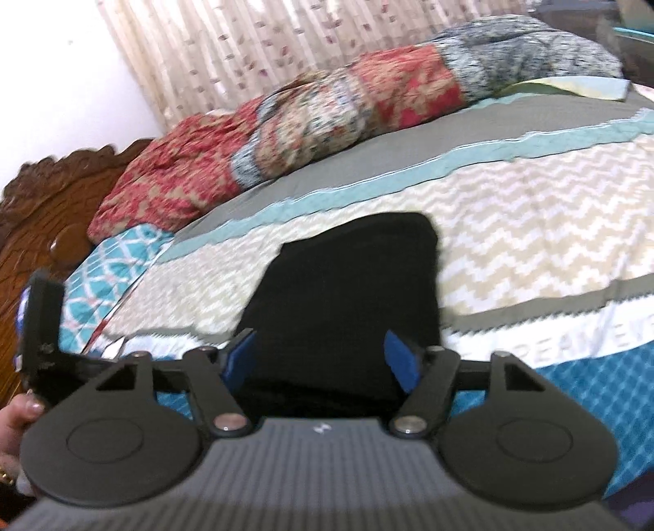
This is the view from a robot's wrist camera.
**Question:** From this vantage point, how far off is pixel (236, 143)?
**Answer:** 102.9 centimetres

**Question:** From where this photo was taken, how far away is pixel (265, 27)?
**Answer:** 107.9 centimetres

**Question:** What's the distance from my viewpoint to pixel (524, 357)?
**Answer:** 17.2 centimetres

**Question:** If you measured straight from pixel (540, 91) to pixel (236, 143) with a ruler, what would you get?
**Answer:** 98.2 centimetres

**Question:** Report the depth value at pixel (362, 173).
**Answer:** 59.4 centimetres

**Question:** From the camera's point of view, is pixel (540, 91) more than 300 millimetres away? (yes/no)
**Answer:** Yes

